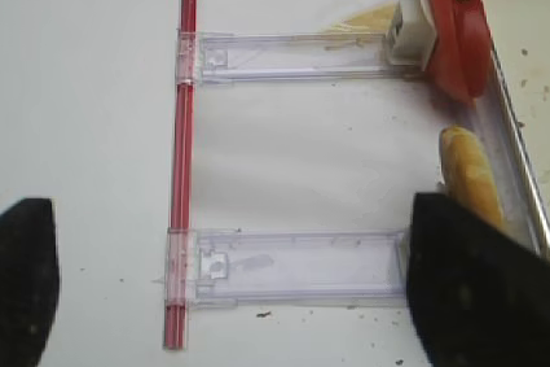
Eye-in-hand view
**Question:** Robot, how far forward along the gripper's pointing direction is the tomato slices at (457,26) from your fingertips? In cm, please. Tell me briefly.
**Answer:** Roughly 22.9 centimeters ahead of the tips.

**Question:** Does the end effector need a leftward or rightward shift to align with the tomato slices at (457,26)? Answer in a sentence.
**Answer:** For the tomato slices at (457,26), it's right.

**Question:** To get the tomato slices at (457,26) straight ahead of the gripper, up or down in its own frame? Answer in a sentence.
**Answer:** The gripper should go down.

